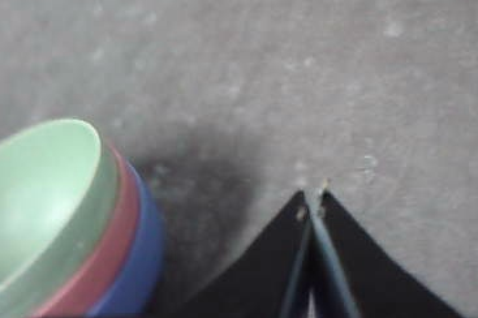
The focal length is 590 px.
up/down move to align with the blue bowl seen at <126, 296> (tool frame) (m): down: 0.164
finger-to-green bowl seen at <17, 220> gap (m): 0.358
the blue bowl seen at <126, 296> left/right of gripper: left
